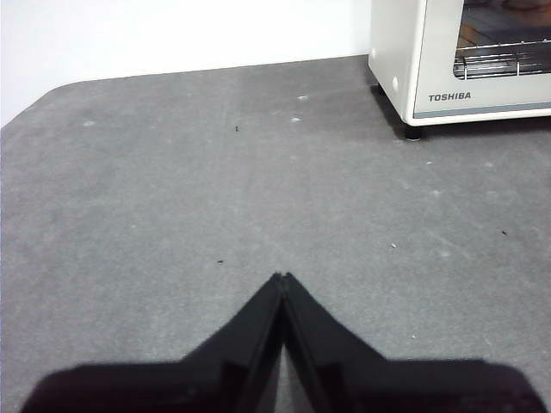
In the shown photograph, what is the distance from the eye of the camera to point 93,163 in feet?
1.464

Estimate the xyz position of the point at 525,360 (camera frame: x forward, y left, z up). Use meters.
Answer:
(0.216, -0.134, -0.085)

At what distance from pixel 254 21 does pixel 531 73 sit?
1.510 ft

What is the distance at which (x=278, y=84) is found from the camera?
617 millimetres

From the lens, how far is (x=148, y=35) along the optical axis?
679 millimetres

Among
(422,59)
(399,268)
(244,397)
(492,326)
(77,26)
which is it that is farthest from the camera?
(77,26)

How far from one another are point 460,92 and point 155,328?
1.135ft

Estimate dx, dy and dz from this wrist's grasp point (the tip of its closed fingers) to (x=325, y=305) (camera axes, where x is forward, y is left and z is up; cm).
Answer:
(13.5, -2.7, -3.5)

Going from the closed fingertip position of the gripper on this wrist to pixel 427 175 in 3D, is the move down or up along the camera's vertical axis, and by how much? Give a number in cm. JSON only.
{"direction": "up", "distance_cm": 6.0}

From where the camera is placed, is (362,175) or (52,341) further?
(362,175)

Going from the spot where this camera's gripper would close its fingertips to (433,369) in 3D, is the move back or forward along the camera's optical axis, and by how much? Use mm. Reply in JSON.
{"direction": "back", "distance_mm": 68}

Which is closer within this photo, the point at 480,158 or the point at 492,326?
the point at 492,326

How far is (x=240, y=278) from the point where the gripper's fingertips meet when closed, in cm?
16.5

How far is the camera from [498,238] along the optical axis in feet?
0.969

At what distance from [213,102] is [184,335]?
405 mm

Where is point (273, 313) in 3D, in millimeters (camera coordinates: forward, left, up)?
(100, 2, -27)

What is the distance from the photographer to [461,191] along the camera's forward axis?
347mm

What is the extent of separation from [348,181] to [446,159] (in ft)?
0.342

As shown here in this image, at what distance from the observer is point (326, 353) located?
0.080 metres

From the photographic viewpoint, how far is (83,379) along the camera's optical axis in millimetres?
55

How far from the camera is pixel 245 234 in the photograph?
0.323m

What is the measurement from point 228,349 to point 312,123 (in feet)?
1.415

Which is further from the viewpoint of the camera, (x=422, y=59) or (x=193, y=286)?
(x=422, y=59)

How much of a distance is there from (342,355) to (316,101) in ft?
1.646

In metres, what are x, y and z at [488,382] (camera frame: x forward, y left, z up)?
(0.053, -0.028, -0.023)

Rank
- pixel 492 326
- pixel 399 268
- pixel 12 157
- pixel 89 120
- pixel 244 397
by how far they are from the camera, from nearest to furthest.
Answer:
pixel 244 397 < pixel 492 326 < pixel 399 268 < pixel 12 157 < pixel 89 120

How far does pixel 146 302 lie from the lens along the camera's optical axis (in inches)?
10.73
